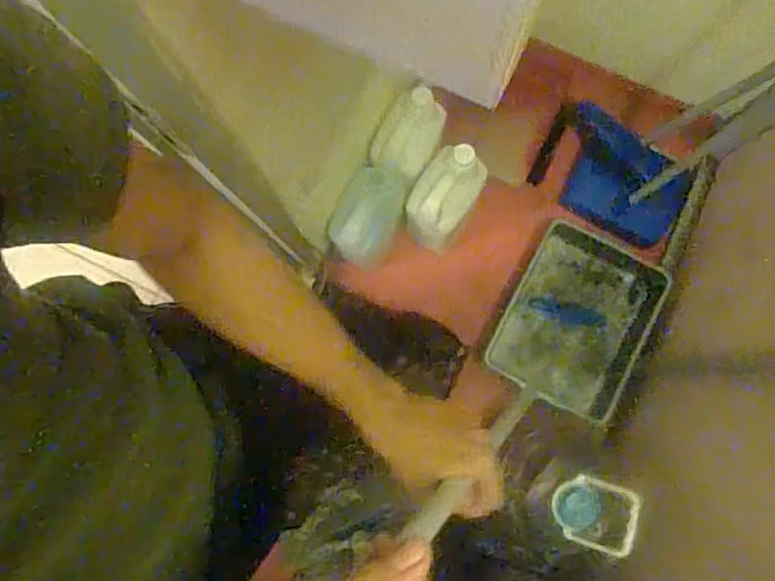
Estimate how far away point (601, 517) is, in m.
1.003
